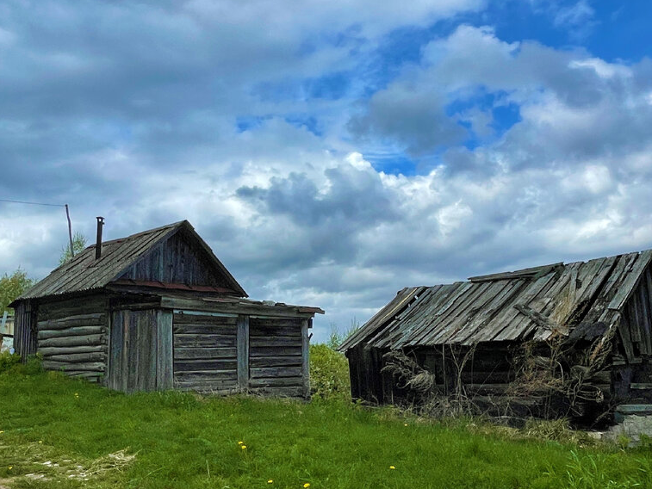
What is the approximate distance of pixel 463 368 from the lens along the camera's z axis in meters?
15.7

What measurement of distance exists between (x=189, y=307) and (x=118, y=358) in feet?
9.01

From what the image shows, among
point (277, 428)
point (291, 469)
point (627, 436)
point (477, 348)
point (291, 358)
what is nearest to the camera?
point (291, 469)

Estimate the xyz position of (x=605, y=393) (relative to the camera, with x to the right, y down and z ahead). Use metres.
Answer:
(6.26, 3.38, 13.37)

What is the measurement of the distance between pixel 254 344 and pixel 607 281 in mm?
10210

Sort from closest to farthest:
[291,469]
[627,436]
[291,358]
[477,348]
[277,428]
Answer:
[291,469] → [277,428] → [627,436] → [477,348] → [291,358]

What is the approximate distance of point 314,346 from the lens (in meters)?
28.6

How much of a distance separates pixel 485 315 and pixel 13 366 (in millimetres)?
15815

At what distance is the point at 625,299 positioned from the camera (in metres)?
13.6

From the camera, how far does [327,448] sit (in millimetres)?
8516

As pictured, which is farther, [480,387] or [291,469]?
[480,387]

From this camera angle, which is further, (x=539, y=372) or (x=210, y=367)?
(x=210, y=367)

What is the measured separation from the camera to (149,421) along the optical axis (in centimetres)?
1164

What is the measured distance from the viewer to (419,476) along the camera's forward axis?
7091mm

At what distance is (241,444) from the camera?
8.73m

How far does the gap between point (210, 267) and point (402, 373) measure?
909 cm

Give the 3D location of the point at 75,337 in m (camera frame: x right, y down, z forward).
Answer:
(-8.34, 3.12, 19.62)

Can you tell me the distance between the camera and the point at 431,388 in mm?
16376

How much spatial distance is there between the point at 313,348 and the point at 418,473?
21.1 m

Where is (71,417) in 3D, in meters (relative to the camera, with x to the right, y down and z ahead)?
(-5.45, 3.73, 12.50)

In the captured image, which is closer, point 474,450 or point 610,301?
point 474,450

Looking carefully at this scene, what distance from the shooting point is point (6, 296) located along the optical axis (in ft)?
154

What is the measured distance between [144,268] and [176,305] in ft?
13.4
